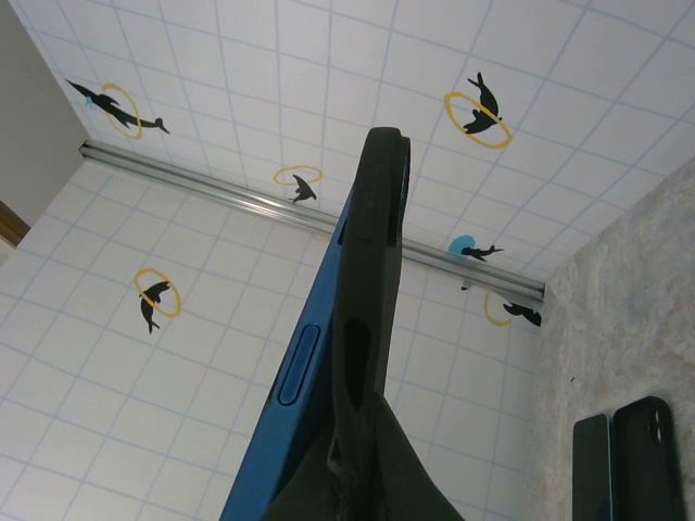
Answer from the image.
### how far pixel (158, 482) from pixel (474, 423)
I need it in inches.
20

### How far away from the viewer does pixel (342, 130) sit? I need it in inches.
25

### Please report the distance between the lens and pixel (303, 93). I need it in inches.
24

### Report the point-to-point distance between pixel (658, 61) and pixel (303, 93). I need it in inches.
16

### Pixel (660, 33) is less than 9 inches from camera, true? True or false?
False.

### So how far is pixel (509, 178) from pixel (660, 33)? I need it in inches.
10

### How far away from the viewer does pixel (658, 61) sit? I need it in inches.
17

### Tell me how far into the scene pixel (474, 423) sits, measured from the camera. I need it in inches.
28

